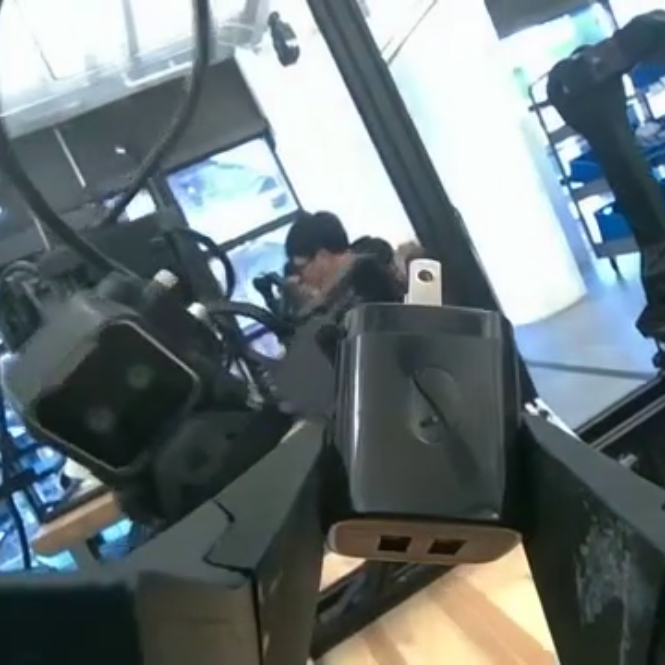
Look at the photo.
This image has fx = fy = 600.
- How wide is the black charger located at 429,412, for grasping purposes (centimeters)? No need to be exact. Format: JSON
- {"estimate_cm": 3}
